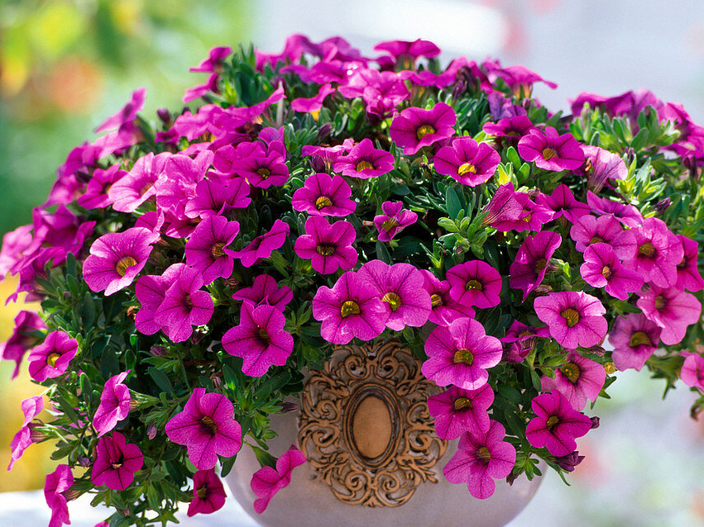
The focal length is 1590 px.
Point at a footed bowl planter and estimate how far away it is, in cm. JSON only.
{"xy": [375, 503], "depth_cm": 70.2}
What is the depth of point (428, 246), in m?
0.672
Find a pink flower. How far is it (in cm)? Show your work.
Location: (481, 461)
Endpoints: (457, 482), (505, 427)
Size in the image = √((505 − 457)² + (482 − 427)²) = 73 px
Real size ≈ 3.0 cm
Depth = focal length × real size ÷ size in the image = 1590 × 3.0 ÷ 73 = 65.3 cm
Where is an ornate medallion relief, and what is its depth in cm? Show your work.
Location: (370, 424)
Endpoints: (359, 346), (383, 505)
Size in the image = √((383 − 359)² + (505 − 346)²) = 161 px
Real size ≈ 7.0 cm
Depth = focal length × real size ÷ size in the image = 1590 × 7.0 ÷ 161 = 69.1 cm
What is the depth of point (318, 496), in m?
0.707
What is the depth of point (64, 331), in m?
0.674
